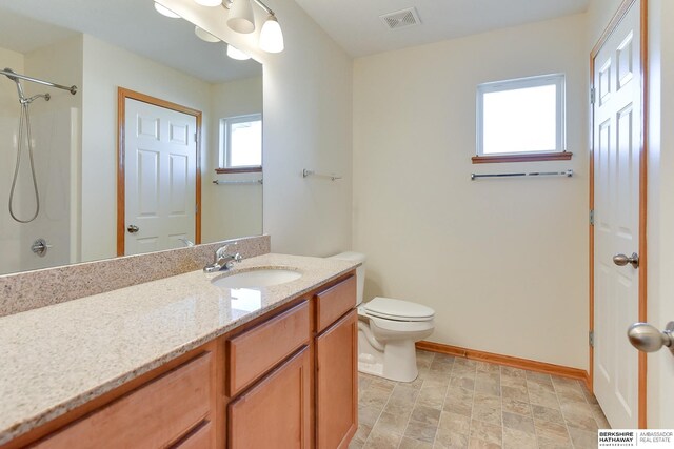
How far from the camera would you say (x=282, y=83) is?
1.92 meters

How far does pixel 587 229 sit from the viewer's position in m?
2.12

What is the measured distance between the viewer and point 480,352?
7.97ft

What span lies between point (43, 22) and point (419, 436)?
219cm

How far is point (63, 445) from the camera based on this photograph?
480 millimetres

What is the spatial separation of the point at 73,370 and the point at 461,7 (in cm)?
253

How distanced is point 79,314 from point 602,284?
7.60 ft

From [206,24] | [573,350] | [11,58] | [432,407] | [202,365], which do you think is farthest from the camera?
[573,350]

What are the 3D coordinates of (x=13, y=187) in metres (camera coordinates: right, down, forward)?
(-0.89, -0.10, 0.90)

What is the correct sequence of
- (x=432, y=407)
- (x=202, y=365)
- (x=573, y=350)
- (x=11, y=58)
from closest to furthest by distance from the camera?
(x=202, y=365)
(x=11, y=58)
(x=432, y=407)
(x=573, y=350)

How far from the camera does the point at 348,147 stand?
2.73 meters

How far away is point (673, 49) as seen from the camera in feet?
3.11

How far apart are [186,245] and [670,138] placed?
1739mm

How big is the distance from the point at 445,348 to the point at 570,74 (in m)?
2.11

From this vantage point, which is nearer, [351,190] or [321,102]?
[321,102]

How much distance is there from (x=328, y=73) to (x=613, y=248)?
6.77ft

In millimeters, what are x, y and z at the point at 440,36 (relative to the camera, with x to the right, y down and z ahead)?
(764, -1389, 2402)

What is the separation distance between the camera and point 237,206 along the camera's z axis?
1.68 m

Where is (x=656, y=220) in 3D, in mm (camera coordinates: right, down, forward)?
(1111, -15, 1133)

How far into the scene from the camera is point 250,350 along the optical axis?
2.83 feet

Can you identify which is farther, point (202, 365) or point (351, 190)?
point (351, 190)

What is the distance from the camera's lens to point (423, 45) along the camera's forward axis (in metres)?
2.53

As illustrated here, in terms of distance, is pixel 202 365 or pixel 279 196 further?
pixel 279 196
